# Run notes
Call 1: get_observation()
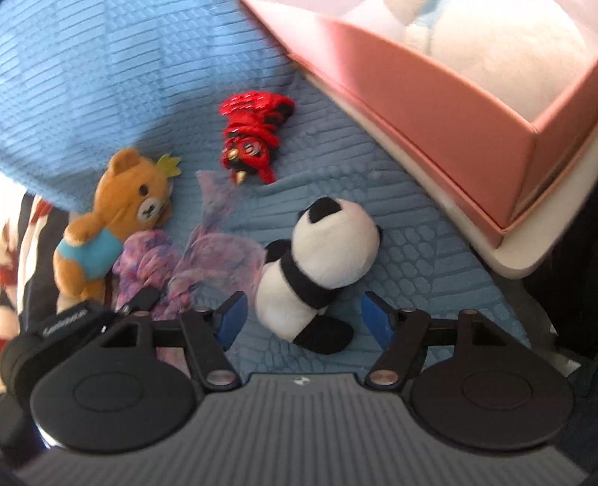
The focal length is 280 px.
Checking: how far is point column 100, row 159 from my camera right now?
10.5 in
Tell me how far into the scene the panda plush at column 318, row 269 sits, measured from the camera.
6.3 in
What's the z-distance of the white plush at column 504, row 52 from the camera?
3.4 in
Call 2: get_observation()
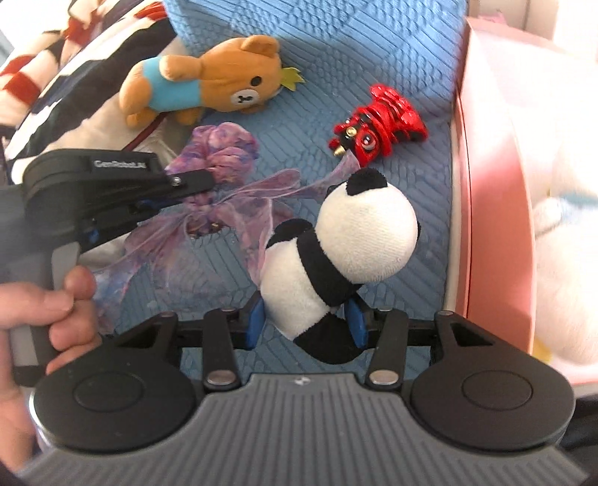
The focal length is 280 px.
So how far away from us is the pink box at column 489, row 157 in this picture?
6.1 in
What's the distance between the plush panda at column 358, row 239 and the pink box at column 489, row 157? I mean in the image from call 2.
5.4 in
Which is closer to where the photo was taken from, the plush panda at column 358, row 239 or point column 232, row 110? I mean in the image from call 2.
the plush panda at column 358, row 239
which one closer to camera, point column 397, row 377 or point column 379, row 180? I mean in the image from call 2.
point column 397, row 377
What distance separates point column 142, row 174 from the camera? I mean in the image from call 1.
10.9 in
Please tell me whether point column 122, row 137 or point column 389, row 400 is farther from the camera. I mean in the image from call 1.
point column 122, row 137
